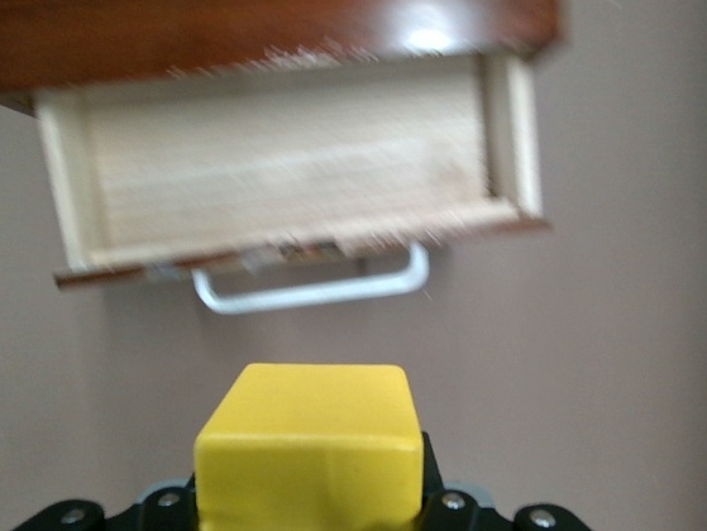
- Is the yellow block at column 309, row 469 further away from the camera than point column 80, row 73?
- No
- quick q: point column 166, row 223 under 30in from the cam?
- Yes
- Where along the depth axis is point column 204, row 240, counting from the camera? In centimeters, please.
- I'd estimate 38.3cm.
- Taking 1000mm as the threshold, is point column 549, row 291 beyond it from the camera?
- No
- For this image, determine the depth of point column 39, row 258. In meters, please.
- Looks like 0.499m.
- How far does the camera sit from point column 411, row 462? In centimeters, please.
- Approximately 10.9cm.
